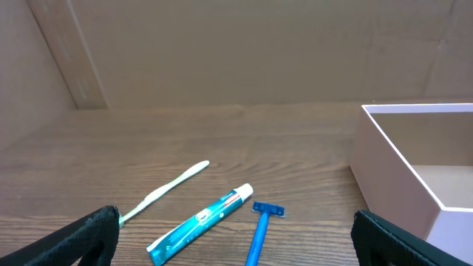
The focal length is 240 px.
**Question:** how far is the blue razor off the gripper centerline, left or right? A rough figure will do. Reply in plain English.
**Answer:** It comes to 4 cm right.

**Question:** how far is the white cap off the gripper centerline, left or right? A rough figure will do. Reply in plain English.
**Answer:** It comes to 1 cm right.

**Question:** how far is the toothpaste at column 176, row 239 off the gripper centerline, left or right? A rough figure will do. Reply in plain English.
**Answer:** It comes to 7 cm left.

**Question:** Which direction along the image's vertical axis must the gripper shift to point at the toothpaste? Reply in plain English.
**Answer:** Move the hand down.

